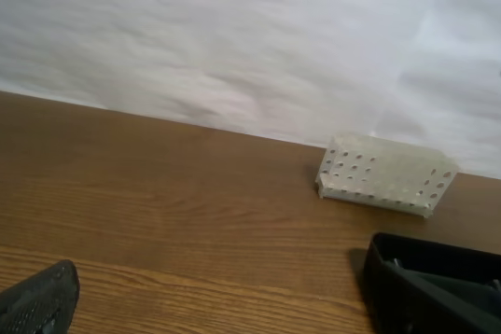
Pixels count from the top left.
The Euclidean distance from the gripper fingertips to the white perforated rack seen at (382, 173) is 0.439 metres.
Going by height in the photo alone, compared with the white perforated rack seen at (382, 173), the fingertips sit lower.
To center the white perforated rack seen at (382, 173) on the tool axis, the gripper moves 0.220 metres to the right and 0.138 metres down.
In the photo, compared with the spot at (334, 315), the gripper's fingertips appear higher.
